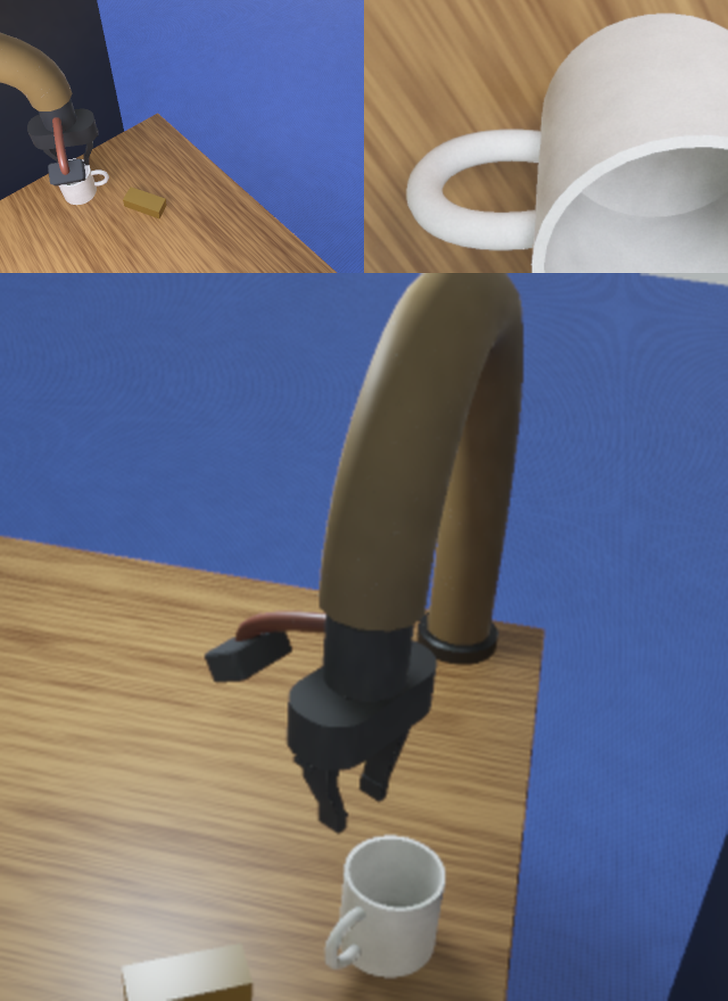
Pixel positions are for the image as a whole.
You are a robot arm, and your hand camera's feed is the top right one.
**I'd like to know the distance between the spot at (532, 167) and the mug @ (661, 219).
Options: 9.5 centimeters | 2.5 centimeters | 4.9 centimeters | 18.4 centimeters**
4.9 centimeters

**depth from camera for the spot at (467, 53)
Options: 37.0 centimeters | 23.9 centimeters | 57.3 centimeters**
23.9 centimeters

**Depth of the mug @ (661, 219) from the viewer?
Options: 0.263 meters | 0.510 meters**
0.263 meters

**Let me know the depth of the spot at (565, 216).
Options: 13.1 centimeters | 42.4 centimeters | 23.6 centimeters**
23.6 centimeters

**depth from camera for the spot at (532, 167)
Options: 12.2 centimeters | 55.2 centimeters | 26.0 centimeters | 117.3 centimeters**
26.0 centimeters

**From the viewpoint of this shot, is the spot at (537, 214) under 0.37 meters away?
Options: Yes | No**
Yes

